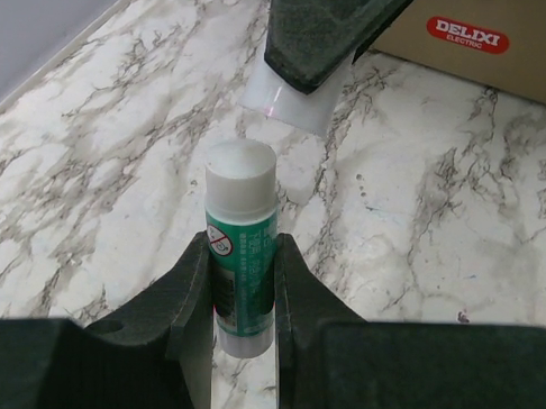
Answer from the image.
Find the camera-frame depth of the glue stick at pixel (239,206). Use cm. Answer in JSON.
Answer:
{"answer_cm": 10.7}
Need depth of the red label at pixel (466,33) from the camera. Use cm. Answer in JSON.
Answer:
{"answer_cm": 42.2}
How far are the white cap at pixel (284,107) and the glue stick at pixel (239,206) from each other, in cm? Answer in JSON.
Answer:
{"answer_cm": 2.9}
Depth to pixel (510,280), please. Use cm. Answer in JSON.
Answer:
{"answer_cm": 36.8}
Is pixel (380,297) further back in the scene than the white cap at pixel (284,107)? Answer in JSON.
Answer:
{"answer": true}
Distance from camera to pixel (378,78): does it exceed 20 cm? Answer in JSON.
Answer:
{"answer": true}
